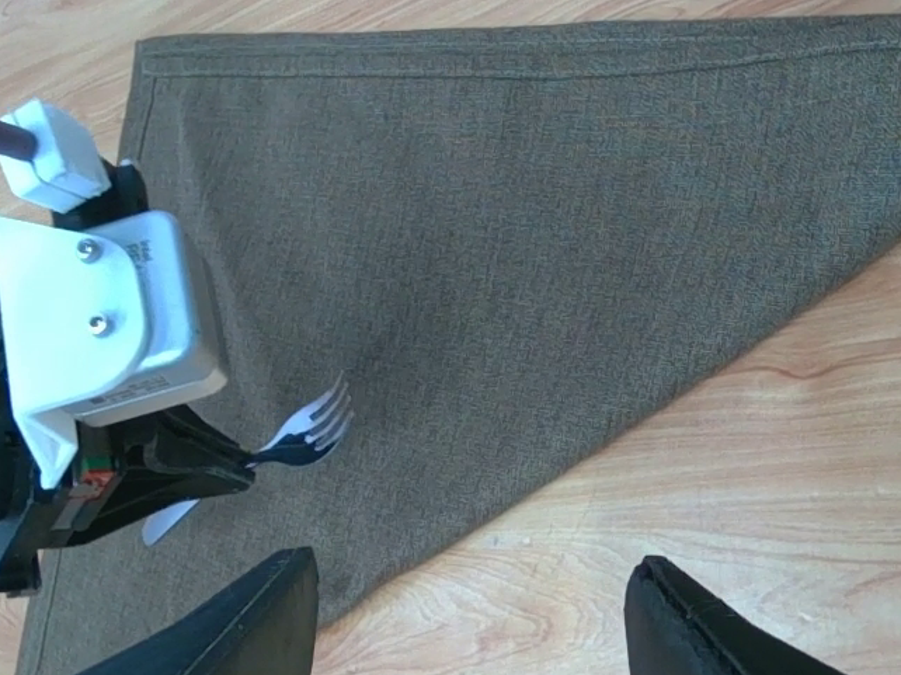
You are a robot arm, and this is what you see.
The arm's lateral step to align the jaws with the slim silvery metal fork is 63mm left.
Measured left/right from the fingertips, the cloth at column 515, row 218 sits 18mm right.
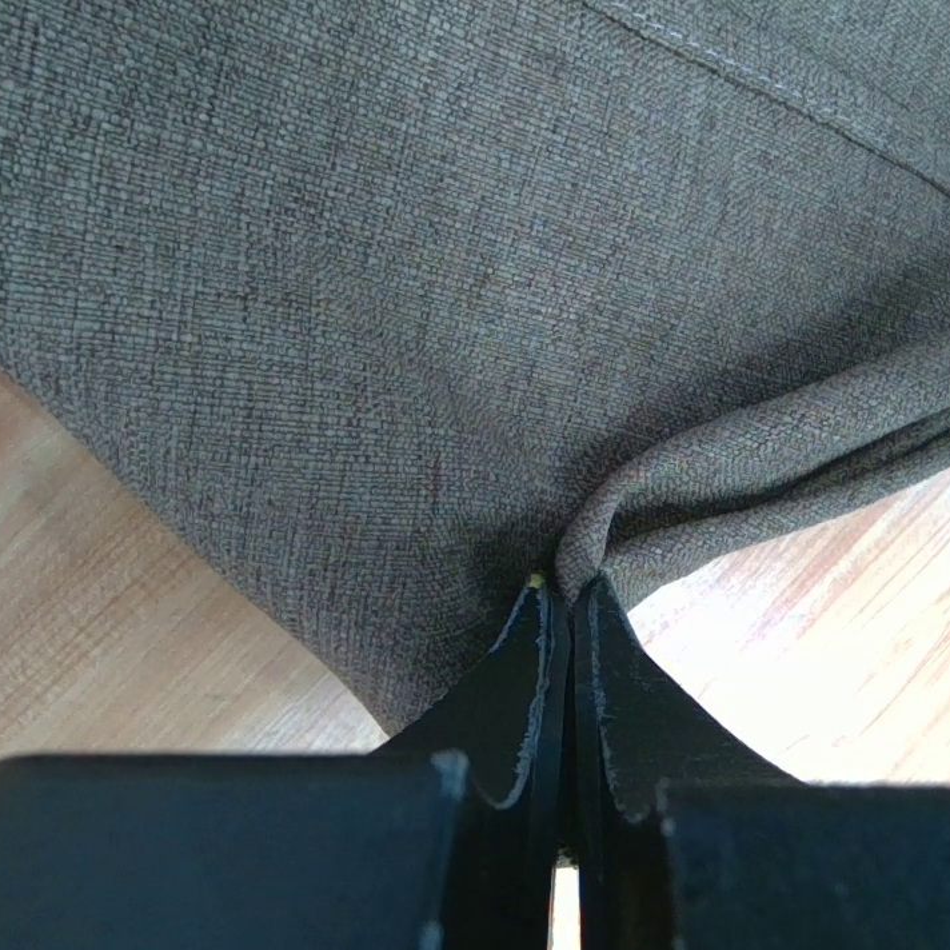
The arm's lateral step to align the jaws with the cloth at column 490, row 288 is 13mm left.
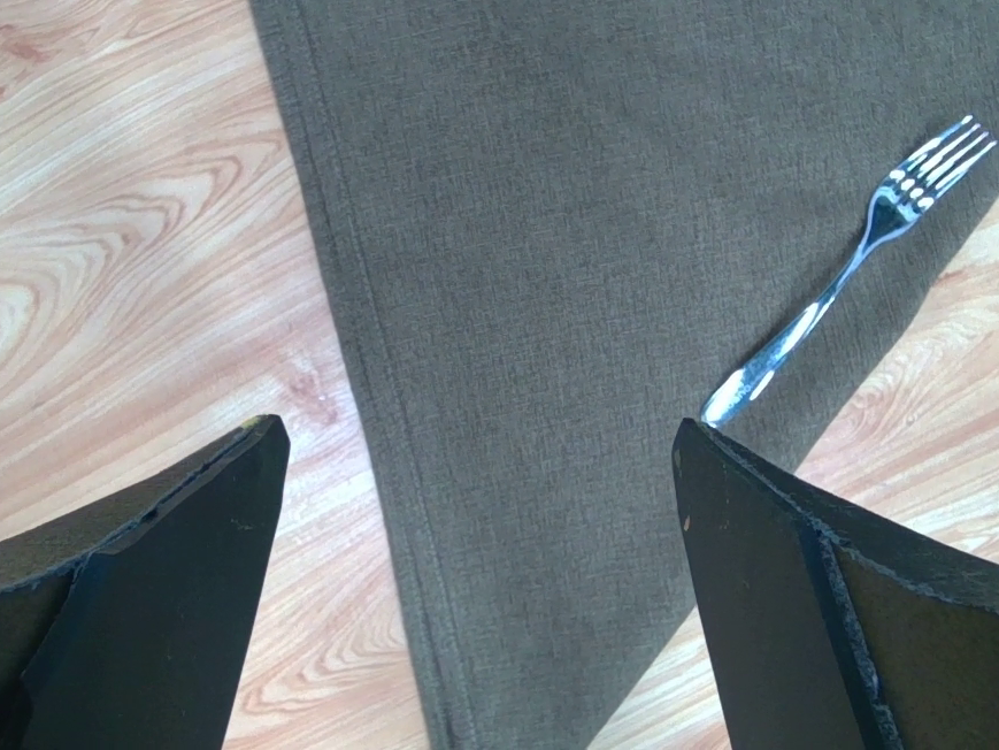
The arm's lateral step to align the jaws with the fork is 197mm right.
